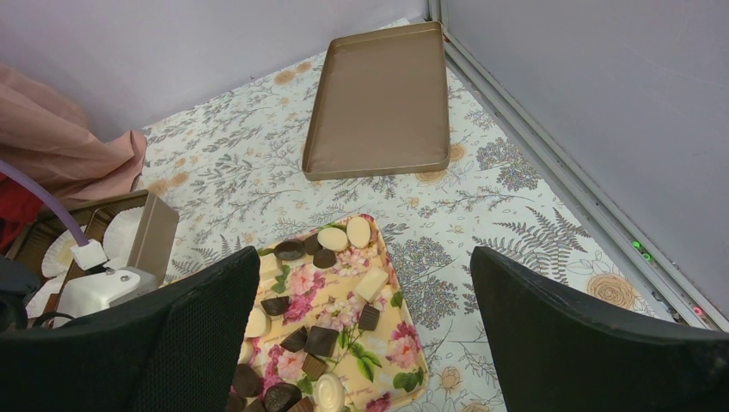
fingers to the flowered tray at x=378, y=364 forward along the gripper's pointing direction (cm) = 3
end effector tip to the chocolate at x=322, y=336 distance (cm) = 25
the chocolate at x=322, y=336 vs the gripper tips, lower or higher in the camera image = lower
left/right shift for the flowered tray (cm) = right by 1
